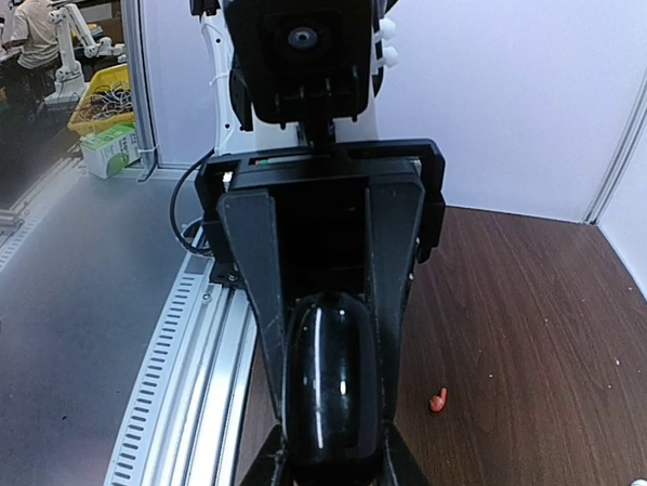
Please tell me the depth of the point at [60, 471] as seen from the camera.
(a) 10.2 inches
(b) 15.2 inches
(a)
Out of the point at [492, 454] and the point at [504, 80], which is closer in?
(a) the point at [492, 454]
(b) the point at [504, 80]
(a)
What's the z-distance of the point at [232, 482] from the camera?
(a) 18.5 inches
(b) 11.4 inches
(b)
is the point at [141, 389] behind the point at [612, 40] depth-wise
(a) No
(b) Yes
(a)
Next, the distance between the point at [492, 454] and the point at [612, 40].
(a) 29.1 inches
(b) 14.9 inches
(a)
Estimate the distance between the camera and the point at [472, 40].
(a) 20.8 inches
(b) 7.4 inches
(c) 4.4 inches
(d) 12.4 inches
(a)
Give me the direct distance from the point at [472, 40] to the point at [504, 80].
(a) 2.2 inches
(b) 3.9 inches
(b)
Give me the direct distance from the point at [141, 389] to the point at [60, 471].
(a) 3.6 inches
(b) 8.1 inches
(c) 5.4 inches
(c)
